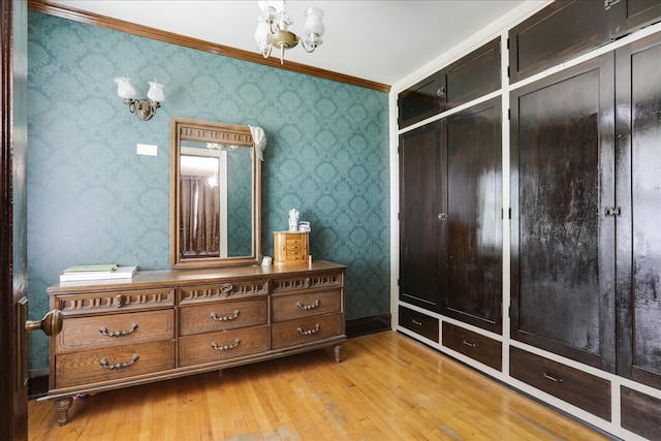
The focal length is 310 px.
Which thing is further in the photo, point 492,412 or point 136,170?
point 136,170

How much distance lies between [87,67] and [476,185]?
3.20 meters

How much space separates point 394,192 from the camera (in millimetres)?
3656

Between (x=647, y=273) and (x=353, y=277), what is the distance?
2.32 meters

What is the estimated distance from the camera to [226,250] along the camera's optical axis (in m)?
2.81

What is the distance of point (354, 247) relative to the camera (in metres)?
3.48

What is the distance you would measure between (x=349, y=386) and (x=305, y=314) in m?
0.65

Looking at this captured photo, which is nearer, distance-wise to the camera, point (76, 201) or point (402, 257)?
point (76, 201)

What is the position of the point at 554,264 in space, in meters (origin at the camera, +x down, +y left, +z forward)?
(0.29, -1.48, 2.08)

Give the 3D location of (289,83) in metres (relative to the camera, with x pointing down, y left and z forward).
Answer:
(-1.37, 0.41, 3.13)

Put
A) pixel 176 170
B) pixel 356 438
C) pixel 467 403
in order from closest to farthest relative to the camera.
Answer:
pixel 356 438 → pixel 467 403 → pixel 176 170

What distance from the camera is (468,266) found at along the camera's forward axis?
2676mm

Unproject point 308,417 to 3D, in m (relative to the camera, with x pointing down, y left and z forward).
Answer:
(1.26, 0.14, 2.00)

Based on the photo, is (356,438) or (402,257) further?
(402,257)

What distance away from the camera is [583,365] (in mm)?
1912

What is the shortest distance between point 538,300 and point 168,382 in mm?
2805

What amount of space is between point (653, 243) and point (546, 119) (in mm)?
965

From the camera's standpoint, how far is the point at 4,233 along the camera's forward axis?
59cm

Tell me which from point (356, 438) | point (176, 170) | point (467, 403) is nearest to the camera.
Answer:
point (356, 438)

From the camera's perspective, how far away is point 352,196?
3473 mm

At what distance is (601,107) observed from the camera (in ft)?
6.06

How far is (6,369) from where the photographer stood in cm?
59

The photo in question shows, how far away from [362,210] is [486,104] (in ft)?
5.17
